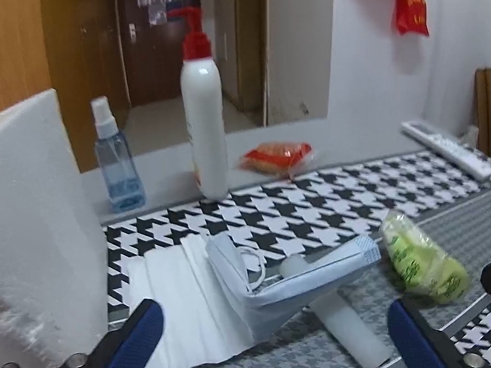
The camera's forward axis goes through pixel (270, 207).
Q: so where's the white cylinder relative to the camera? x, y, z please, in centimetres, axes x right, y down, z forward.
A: (4.8, 7.0, 17.7)
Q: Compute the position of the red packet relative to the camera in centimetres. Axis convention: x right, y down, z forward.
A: (0.4, -7.3, 33.2)
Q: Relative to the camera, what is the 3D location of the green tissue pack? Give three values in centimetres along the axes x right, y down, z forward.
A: (11.2, 3.3, 18.8)
